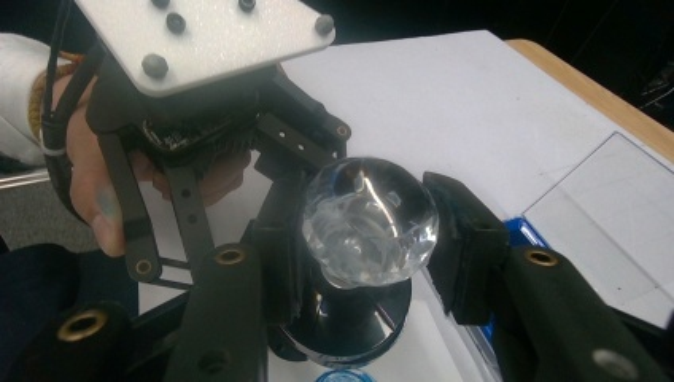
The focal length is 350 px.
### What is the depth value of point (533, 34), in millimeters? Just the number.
1250

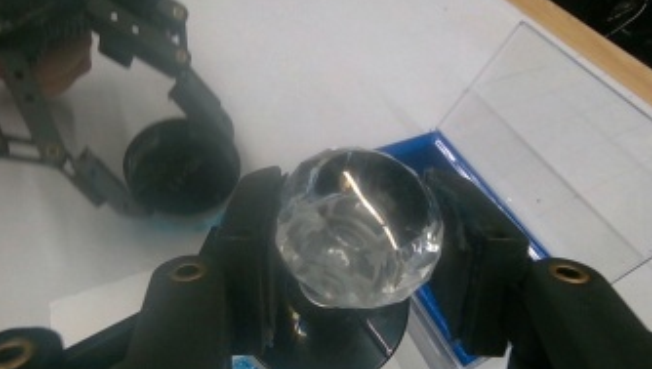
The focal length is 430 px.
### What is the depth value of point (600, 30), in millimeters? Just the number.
1622

